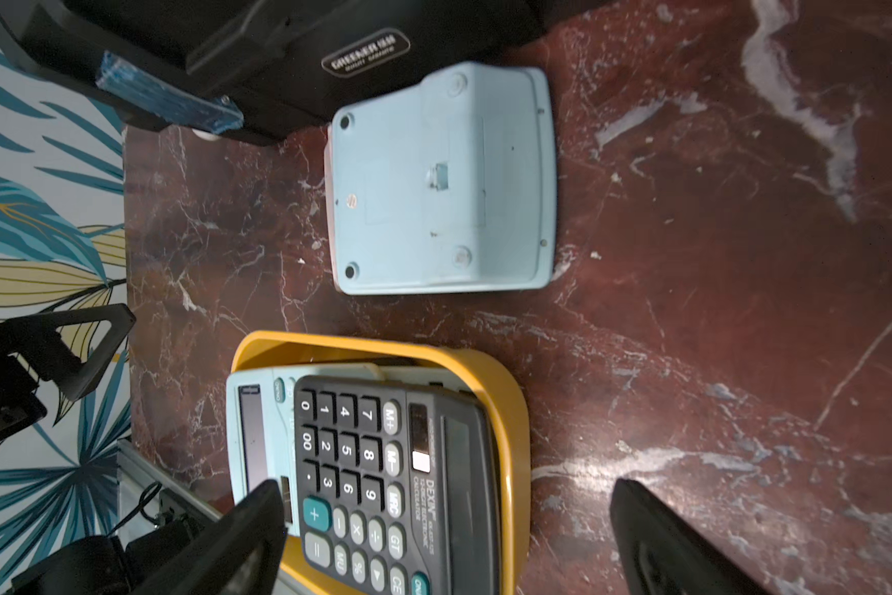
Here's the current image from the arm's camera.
(1) How far left or right of the fingertips is the calculator at pixel (394, 460), in millimetres? Digits only. Count right as positive.
Solution: -29
(2) If we only count the gripper's forward direction, how far is the calculator at pixel (394, 460) from the fingertips, in millimetres? Digits only.
Solution: 71
